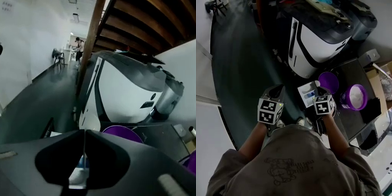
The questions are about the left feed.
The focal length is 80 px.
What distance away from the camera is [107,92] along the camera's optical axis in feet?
1.571

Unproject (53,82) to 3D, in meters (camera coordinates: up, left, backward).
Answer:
(0.424, 1.189, -1.857)

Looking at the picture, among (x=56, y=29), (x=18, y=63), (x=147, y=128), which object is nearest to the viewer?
(x=147, y=128)

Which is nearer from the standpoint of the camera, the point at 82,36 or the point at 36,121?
the point at 36,121

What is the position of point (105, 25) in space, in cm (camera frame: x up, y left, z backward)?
(106.2, -15.2, -88.4)

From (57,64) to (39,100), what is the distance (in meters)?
2.396

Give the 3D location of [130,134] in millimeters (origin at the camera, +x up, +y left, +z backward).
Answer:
(-131, -118, -260)

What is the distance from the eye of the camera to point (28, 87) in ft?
4.434

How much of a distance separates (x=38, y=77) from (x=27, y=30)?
1.303m

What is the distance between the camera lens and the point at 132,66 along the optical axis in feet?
1.227

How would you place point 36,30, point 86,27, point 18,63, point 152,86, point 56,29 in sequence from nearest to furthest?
1. point 152,86
2. point 18,63
3. point 36,30
4. point 56,29
5. point 86,27

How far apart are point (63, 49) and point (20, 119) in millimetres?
3487

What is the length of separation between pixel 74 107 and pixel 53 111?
359 millimetres

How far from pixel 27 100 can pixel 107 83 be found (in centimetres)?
149.9

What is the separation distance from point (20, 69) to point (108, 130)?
1836mm

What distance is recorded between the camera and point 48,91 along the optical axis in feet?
4.932

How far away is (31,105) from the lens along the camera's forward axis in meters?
1.061

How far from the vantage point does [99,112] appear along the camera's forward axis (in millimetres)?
536

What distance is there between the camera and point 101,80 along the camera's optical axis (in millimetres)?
517

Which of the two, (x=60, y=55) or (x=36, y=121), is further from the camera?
(x=60, y=55)

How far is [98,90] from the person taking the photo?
544mm

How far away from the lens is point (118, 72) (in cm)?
39.8

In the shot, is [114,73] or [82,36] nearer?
[114,73]
